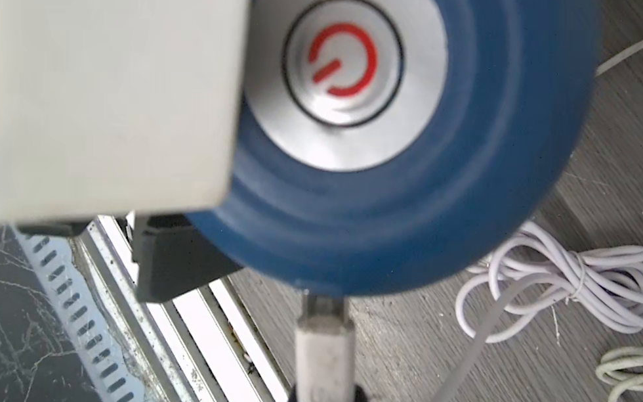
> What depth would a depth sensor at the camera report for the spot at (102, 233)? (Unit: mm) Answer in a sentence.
The depth is 331 mm.
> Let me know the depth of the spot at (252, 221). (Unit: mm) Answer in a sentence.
It's about 71 mm away.
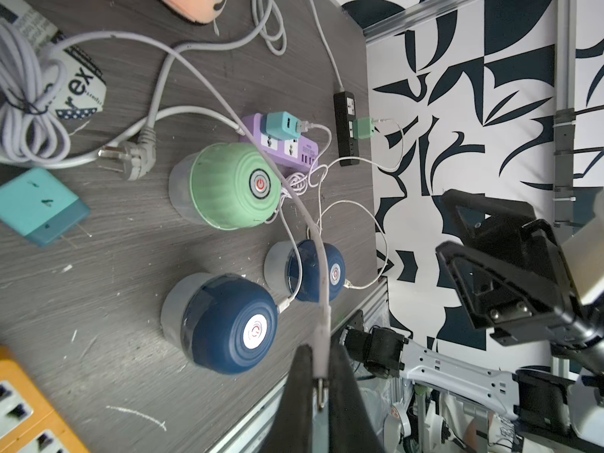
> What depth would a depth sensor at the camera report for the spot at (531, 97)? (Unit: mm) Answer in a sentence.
The depth is 563 mm.
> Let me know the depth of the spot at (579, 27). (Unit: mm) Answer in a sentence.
It's about 490 mm away.
